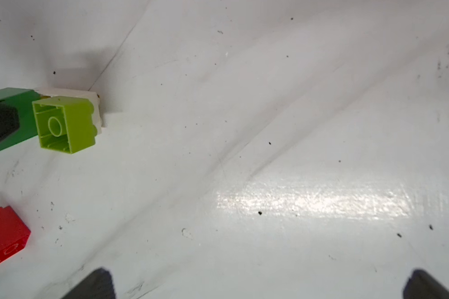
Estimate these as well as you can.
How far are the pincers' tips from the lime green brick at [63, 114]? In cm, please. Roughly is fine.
18
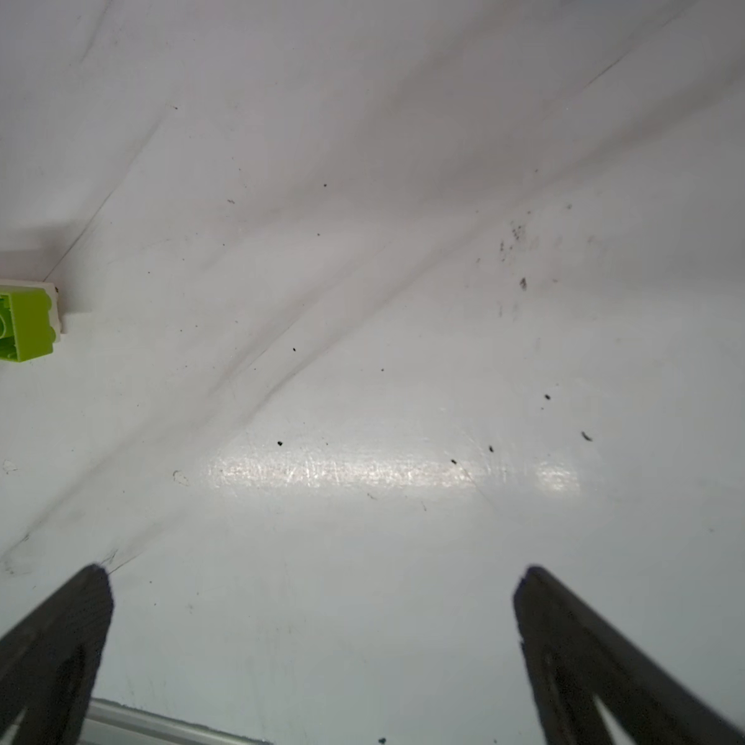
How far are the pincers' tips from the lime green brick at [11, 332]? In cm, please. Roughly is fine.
20
